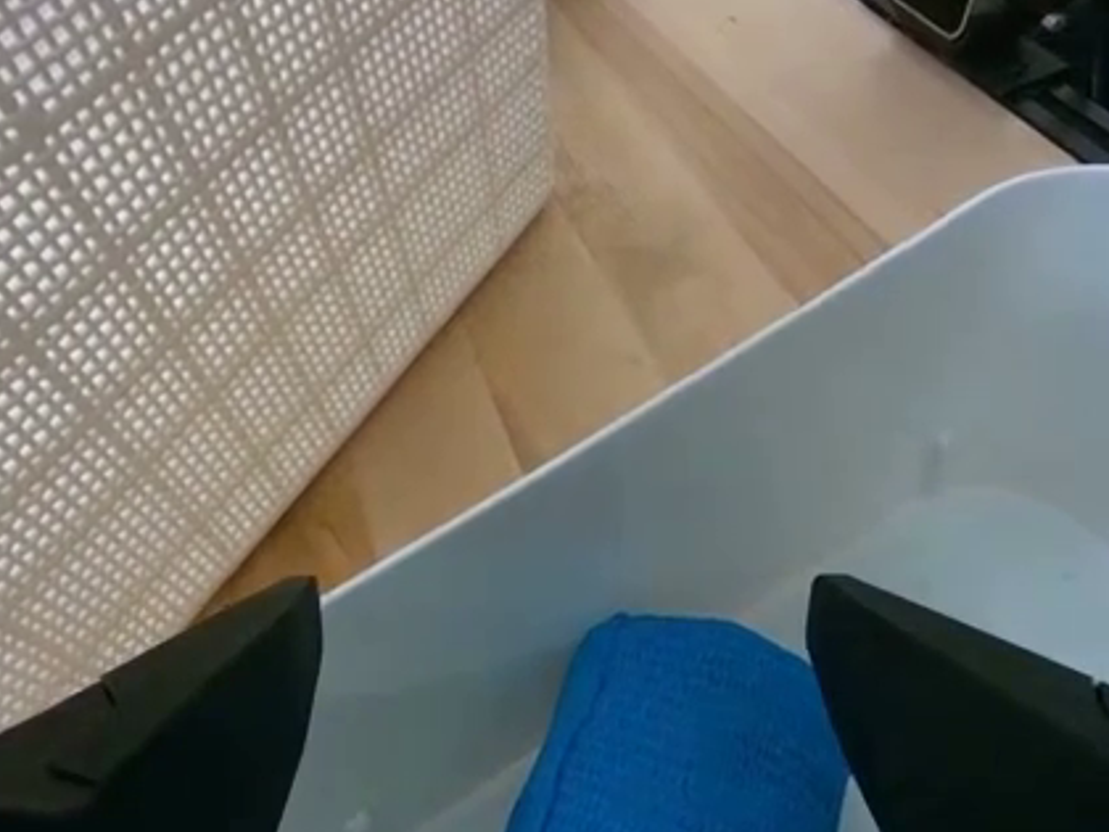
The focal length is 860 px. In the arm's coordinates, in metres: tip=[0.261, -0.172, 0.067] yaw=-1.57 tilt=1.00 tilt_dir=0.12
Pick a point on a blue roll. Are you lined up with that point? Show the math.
Blue roll: pixel (677, 764)
Going straight down, the gripper lands at: (600, 717)
Gap right in the picture ≈ 0.012 m
Gap up in the picture ≈ -0.009 m
Picture right, in the arm's axes = (cos(yaw), sin(yaw)) = (cos(-1.57), sin(-1.57)) = (0.001, -1.000)
Picture up, in the arm's axes = (-sin(yaw), cos(yaw)) = (1.000, 0.001)
Move = gap right × picture right + gap up × picture up = 0.012 × (0.001, -1.000) + (-0.009) × (1.000, 0.001) = (-0.009, -0.012) m
Target = tip + move = (0.261, -0.172) + (-0.009, -0.012) = (0.252, -0.184) m
Length of the move = √((-0.009)² + (-0.012)²) = 0.015 m
Lined up (within 0.02 m)? 0.015 < 0.02, so yes
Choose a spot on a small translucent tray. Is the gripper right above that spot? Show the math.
Small translucent tray: pixel (1068, 426)
Going straight down, the gripper lands at: (600, 717)
Gap right in the picture ≈ 0.100 m
Gap up in the picture ≈ 0.059 m
Picture right, in the arm's axes = (cos(yaw), sin(yaw)) = (cos(-1.57), sin(-1.57)) = (0.001, -1.000)
Picture up, in the arm's axes = (-sin(yaw), cos(yaw)) = (1.000, 0.001)
Move = gap right × picture right + gap up × picture up = 0.100 × (0.001, -1.000) + 0.059 × (1.000, 0.001) = (0.059, -0.100) m
Target = tip + move = (0.261, -0.172) + (0.059, -0.100) = (0.320, -0.272) m
Length of the move = √(0.059² + (-0.100)²) = 0.116 m
Lined up (within 0.02 m)? 0.116 ≥ 0.02, so no
